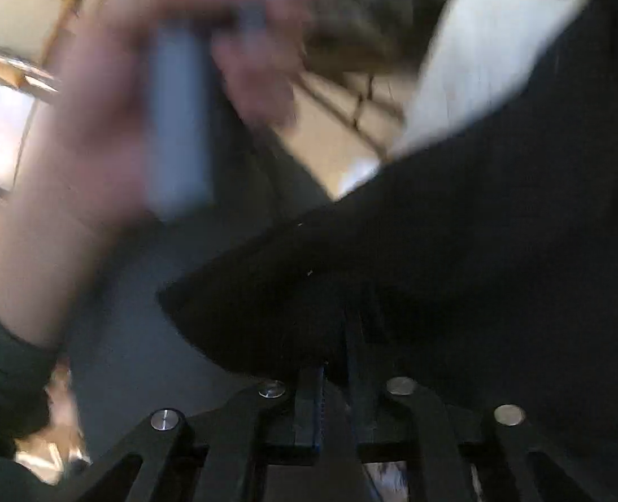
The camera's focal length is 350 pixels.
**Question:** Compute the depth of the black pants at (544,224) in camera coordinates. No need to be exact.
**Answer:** 12 centimeters or so.

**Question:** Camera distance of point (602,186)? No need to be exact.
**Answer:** I'd estimate 11 centimeters.

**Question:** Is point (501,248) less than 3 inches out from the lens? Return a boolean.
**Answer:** false

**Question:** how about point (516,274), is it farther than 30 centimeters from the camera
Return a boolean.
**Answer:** false

